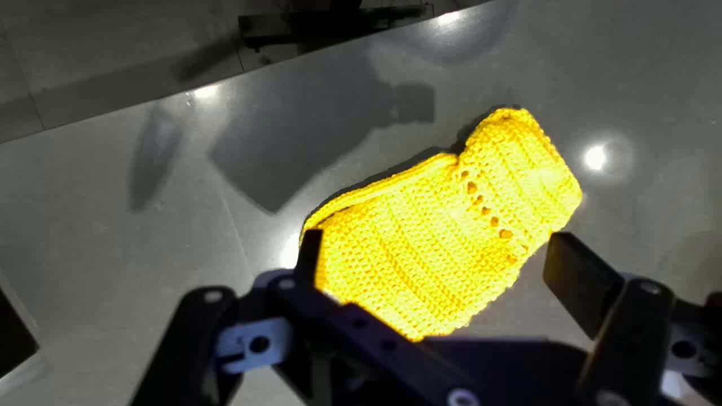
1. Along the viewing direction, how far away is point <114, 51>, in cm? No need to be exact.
116 cm.
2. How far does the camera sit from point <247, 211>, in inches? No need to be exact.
16 in.
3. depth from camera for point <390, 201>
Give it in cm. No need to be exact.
41 cm.
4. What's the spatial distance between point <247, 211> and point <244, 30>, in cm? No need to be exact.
86 cm.
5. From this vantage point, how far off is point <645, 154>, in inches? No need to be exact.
18 in.
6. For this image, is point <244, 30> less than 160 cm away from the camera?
Yes.
